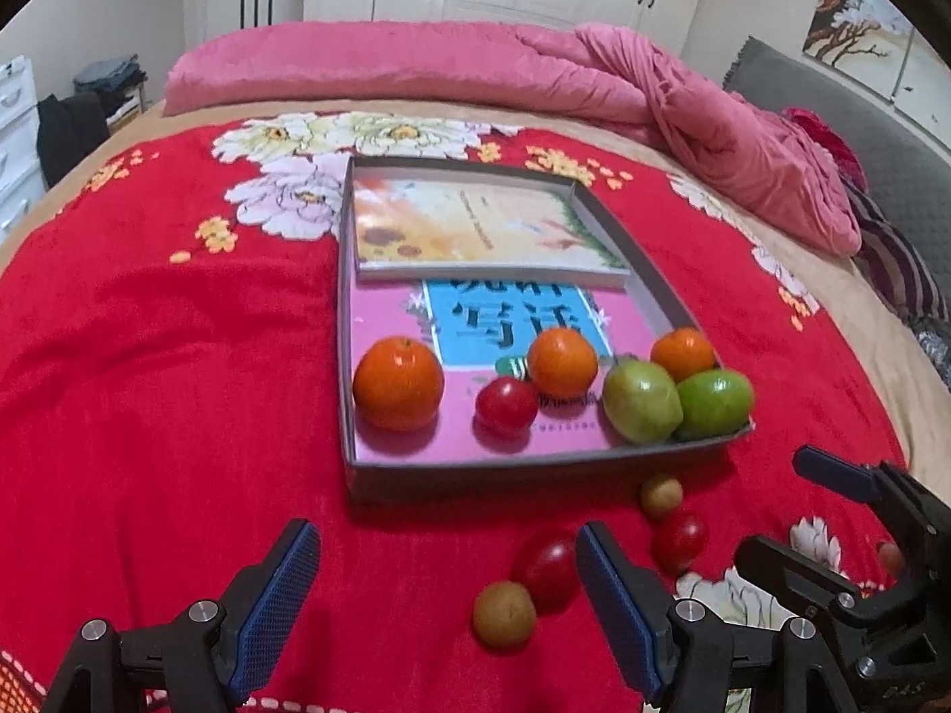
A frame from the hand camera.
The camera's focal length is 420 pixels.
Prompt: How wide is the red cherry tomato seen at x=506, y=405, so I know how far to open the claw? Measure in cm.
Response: Close to 2.9 cm.

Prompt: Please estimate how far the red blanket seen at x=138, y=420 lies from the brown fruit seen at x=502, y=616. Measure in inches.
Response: Straight line: 7.9 in.

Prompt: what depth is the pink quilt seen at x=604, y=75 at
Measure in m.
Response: The pink quilt seen at x=604, y=75 sits about 0.574 m away.

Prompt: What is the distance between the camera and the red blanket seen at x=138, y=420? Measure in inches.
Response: Approximately 6.9 in.

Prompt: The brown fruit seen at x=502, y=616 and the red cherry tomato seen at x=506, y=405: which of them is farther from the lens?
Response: I'd go with the red cherry tomato.

